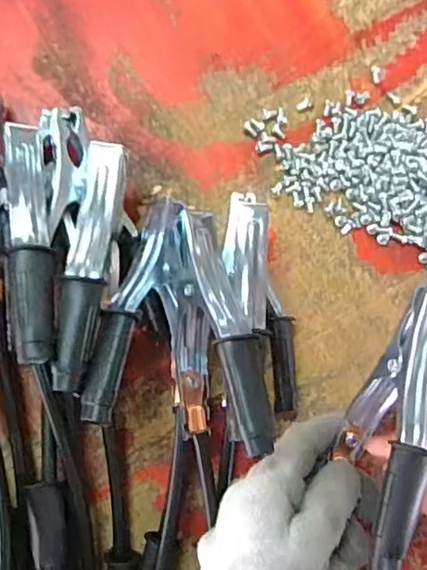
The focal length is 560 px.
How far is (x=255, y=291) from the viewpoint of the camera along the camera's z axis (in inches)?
12.83

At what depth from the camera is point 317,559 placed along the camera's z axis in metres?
0.278

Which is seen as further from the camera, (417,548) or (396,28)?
(396,28)

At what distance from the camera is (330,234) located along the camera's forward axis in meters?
0.392

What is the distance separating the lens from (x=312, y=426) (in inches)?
12.33

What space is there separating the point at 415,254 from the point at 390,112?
0.101 meters

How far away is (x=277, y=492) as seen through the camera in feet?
0.960

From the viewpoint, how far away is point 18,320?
0.295 m

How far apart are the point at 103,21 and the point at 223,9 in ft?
0.268

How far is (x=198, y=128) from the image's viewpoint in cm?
39.7

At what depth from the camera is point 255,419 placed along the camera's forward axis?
27.9 cm

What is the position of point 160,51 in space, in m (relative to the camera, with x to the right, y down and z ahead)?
(-0.035, -0.156, 0.403)

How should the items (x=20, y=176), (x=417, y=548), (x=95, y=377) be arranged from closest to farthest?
(x=95, y=377) < (x=20, y=176) < (x=417, y=548)

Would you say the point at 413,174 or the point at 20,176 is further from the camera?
the point at 413,174

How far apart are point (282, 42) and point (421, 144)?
0.120 meters

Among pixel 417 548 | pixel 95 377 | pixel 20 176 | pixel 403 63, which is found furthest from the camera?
pixel 403 63

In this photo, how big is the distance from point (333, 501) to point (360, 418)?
52mm

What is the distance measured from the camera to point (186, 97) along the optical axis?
0.399 metres

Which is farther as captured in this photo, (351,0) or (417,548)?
(351,0)

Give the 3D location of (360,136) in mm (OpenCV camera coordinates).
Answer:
(102, -101, 394)

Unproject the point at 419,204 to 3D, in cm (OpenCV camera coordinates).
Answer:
(14.3, -5.5, 38.6)

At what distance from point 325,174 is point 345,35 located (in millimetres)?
102
